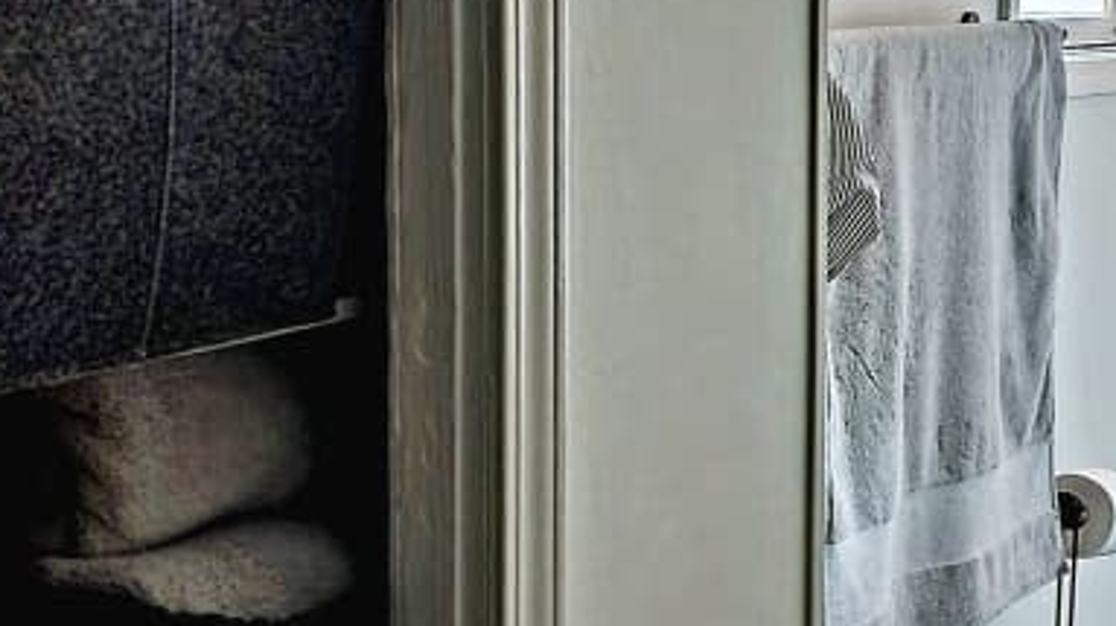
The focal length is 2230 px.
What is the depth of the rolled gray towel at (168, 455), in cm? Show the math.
Endpoints: (59, 450), (313, 450)
Real size ≈ 15.7 cm
Size in the image = 313 - 59 = 254 px
Distance = focal length · real size / size in the image = 2230 · 15.7 / 254 = 137.8 cm
